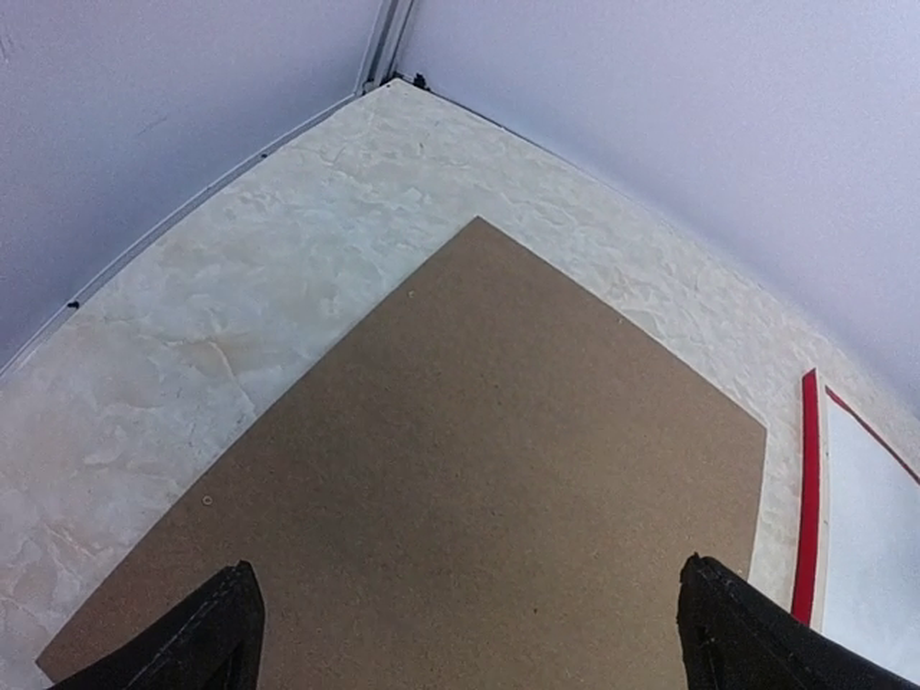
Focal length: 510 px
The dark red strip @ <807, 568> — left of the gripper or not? no
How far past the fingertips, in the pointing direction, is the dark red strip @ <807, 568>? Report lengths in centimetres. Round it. Around 12 centimetres forward.
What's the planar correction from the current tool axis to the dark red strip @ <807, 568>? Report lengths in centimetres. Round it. You'd move 25 centimetres right and 19 centimetres down.
